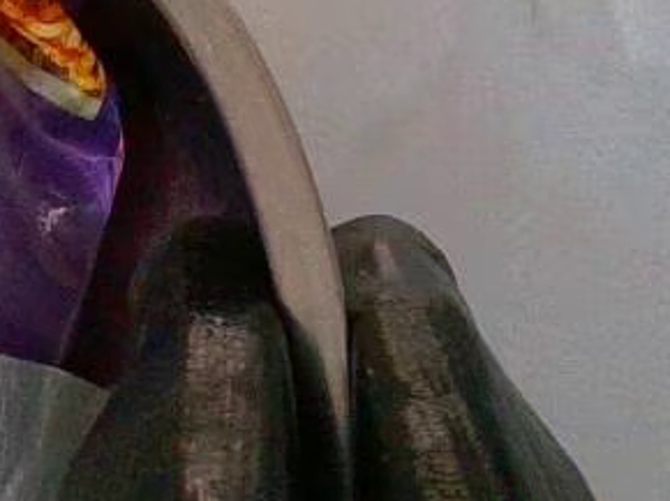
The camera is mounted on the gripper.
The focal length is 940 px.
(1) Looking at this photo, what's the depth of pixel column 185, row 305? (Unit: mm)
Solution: Roughly 74 millimetres.
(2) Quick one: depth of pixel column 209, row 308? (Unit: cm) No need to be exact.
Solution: Roughly 7 centimetres.
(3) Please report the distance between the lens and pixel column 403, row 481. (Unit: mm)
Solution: Roughly 64 millimetres.
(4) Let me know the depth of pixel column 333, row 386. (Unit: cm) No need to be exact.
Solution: Roughly 7 centimetres.
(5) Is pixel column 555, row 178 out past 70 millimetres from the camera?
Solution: Yes.
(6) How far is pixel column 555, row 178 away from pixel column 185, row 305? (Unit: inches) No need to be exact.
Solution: Roughly 3 inches.
